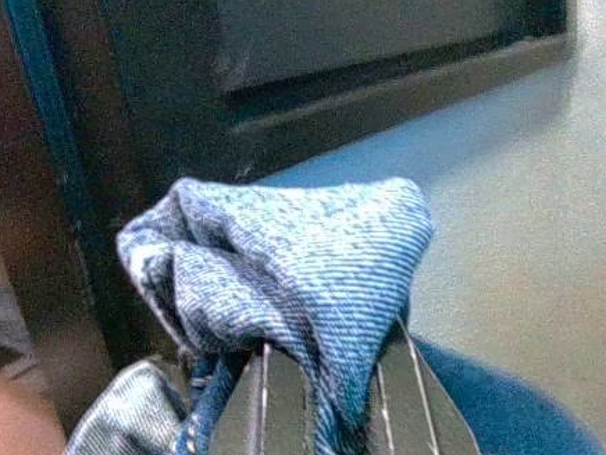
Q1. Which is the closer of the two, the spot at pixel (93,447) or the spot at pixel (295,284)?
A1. the spot at pixel (295,284)

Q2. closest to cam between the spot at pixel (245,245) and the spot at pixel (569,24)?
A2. the spot at pixel (245,245)

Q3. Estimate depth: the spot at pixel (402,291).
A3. ~8.4 cm

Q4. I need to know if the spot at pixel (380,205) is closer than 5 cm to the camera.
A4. no

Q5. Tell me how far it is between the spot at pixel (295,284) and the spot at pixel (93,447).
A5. ~6.2 cm

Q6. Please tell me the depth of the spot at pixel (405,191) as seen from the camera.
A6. ~9.7 cm

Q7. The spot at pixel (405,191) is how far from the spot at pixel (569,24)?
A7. ~53.2 cm

